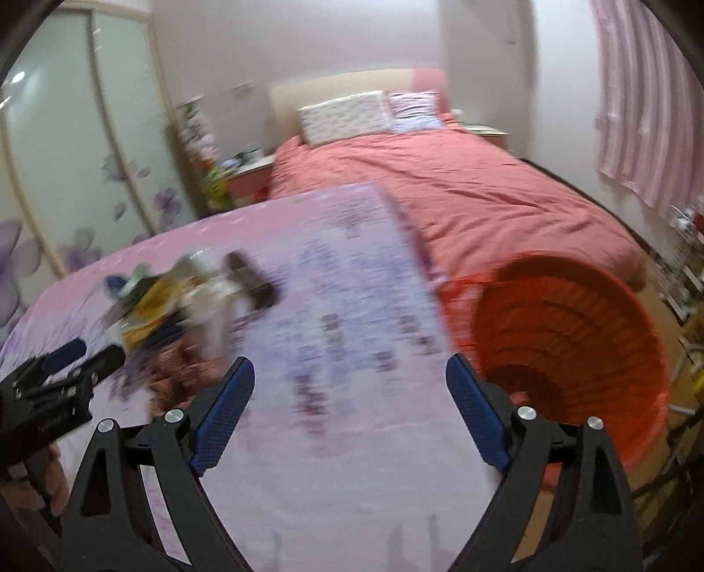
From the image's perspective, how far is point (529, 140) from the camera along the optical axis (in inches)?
88.28

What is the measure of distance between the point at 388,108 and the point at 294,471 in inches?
89.00

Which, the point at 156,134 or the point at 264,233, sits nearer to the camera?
the point at 264,233

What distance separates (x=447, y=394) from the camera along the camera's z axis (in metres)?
0.177

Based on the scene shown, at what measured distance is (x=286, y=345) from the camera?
232 mm

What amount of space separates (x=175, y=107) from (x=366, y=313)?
2.519 metres

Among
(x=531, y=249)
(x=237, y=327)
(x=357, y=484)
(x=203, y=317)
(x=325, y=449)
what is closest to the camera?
(x=357, y=484)

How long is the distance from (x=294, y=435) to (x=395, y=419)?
7.2 cm

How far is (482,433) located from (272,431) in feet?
0.501

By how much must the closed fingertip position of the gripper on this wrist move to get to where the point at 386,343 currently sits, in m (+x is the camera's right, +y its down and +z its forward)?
(0.028, 0.010, 0.090)

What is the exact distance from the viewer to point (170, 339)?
211 millimetres

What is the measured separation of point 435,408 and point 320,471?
0.090 m

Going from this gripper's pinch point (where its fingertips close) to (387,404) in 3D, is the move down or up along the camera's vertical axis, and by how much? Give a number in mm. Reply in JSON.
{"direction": "down", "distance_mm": 47}

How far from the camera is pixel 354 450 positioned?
157 mm

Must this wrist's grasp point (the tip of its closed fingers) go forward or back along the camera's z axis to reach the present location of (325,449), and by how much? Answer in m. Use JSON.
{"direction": "forward", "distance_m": 0.031}

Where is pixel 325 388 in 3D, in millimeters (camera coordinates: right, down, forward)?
(-20, 77, 196)

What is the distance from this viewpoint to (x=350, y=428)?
6.68 inches

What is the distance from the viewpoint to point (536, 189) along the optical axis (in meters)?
0.952

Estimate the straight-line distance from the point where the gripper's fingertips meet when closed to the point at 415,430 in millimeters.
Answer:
80

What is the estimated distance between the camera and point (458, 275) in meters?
0.627

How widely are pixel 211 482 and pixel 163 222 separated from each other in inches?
77.06

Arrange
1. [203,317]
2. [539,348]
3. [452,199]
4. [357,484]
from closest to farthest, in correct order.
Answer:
1. [357,484]
2. [203,317]
3. [539,348]
4. [452,199]

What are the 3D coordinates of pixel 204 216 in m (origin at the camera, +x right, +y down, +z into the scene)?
(-1.363, -0.653, 2.195)

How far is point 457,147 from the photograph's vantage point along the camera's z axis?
57.22 inches

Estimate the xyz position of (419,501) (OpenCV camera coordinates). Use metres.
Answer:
(0.041, 0.131, 0.125)

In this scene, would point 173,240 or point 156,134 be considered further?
point 156,134

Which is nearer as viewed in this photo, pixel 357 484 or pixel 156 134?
pixel 357 484
